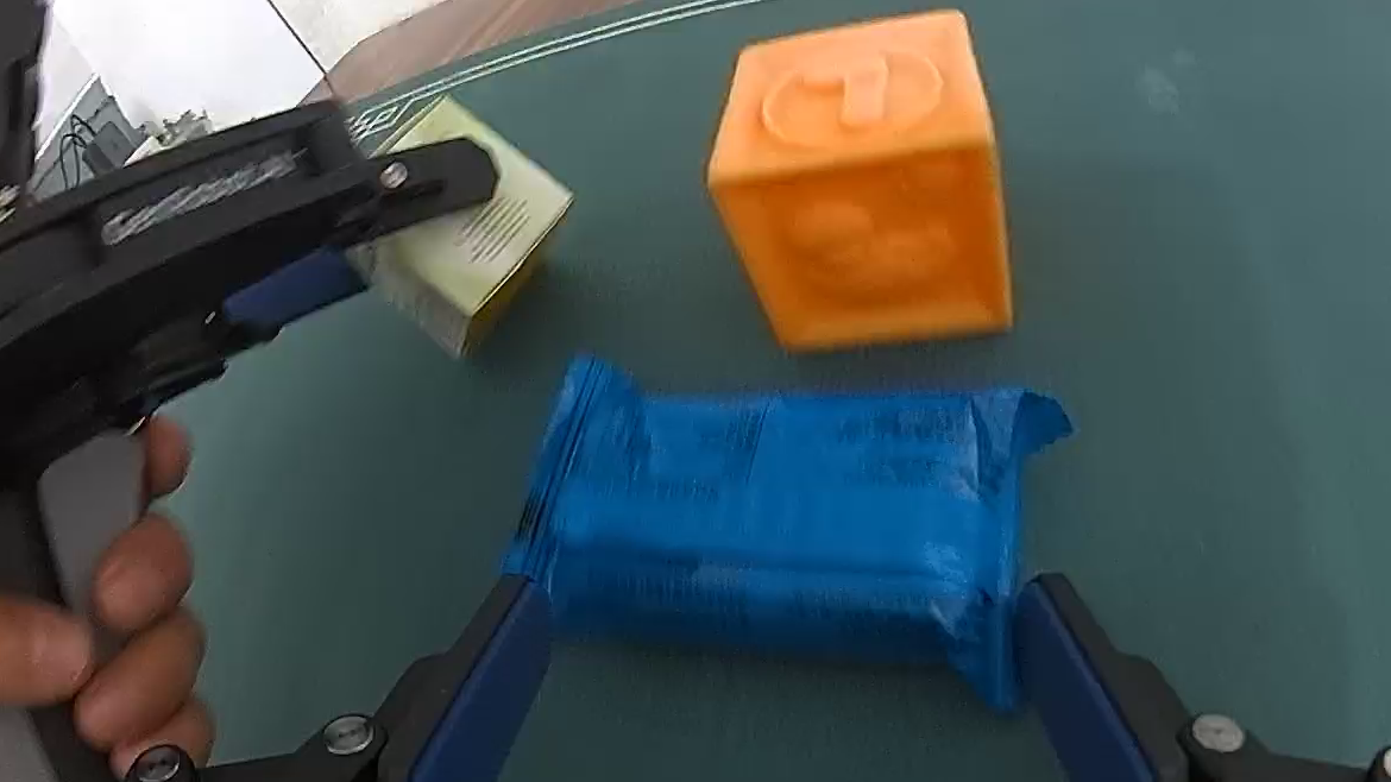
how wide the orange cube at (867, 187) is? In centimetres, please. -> approx. 5.4 centimetres
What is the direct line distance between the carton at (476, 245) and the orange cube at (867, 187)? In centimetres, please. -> approx. 10.2 centimetres
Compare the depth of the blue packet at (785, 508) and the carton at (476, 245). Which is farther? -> the carton
